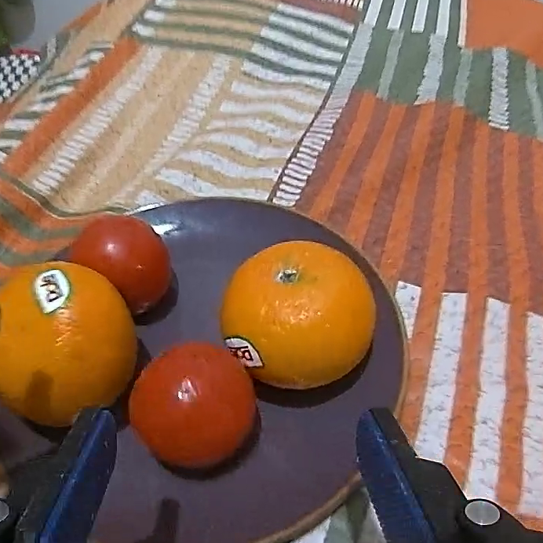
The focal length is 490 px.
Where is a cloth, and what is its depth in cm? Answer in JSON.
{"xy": [467, 128], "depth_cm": 31.6}
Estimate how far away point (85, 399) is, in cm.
18.0
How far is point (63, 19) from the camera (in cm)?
130.5
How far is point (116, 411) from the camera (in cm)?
20.4
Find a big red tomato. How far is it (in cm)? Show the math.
Position in the image: (192, 401)
Endpoints: (144, 442), (245, 370)
Size in pixels = √((245 - 144)² + (442 - 370)²) = 124 px
Physical size ≈ 4.5 cm
Distance = focal length · physical size / size in pixels = 490 · 4.5 / 124 = 17.8 cm
